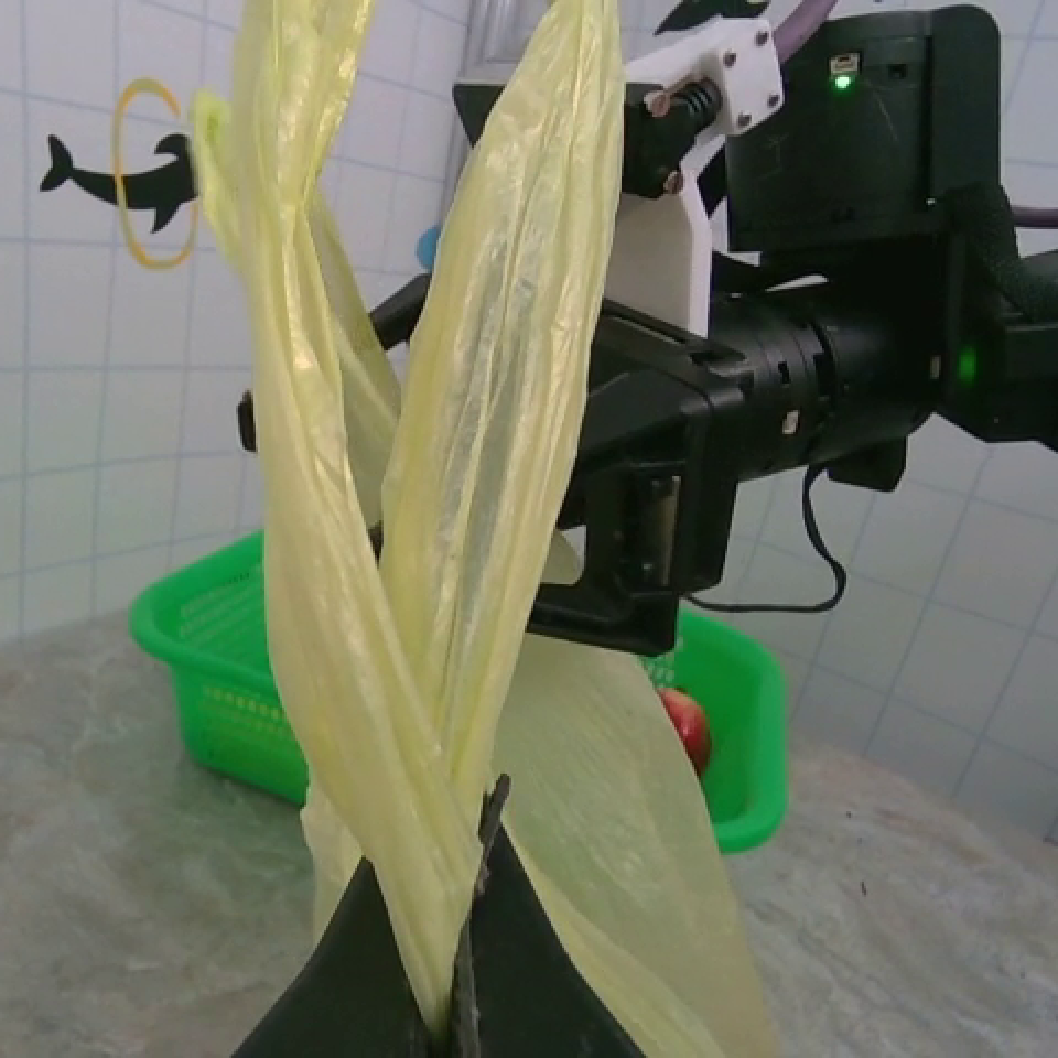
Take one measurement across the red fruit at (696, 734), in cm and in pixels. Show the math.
Actual size: about 4.8 cm
Endpoints: (675, 691), (709, 761)
Apparent size = sqrt((709 - 675)^2 + (761 - 691)^2) = 78 px
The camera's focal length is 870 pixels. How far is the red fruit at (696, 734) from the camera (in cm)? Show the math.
Depth = focal length * actual size / apparent size = 870 * 4.8 / 78 = 53.5 cm
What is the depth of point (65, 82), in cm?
56.0
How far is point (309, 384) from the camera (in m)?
0.08
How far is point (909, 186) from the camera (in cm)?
21.1
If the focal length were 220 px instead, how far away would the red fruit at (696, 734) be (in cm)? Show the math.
Depth = focal length * actual size / apparent size = 220 * 4.8 / 78 = 13.5 cm
